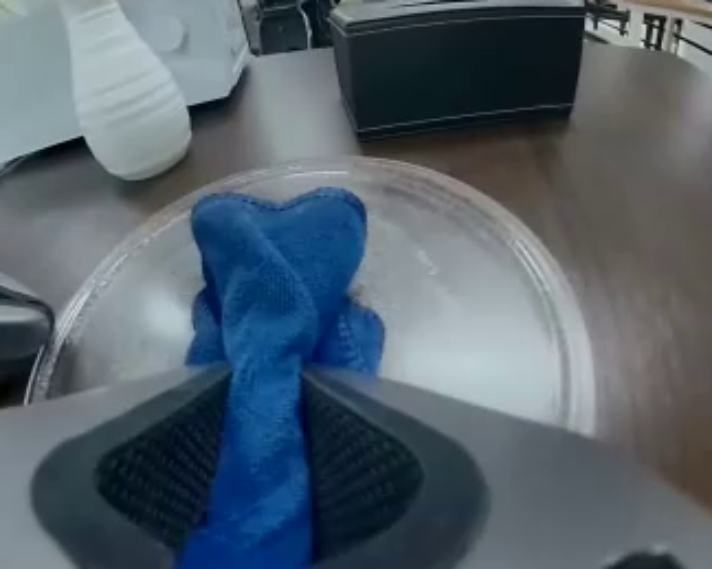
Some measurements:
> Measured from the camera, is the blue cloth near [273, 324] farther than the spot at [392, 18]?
No
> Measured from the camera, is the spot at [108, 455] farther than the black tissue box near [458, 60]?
No
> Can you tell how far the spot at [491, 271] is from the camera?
15.8 centimeters from the camera.
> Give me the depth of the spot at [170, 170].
Somewhere near 26.4 centimeters.
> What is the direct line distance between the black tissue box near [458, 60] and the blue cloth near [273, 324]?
Straight line: 23.8 centimeters.
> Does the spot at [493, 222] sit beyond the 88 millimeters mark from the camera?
Yes
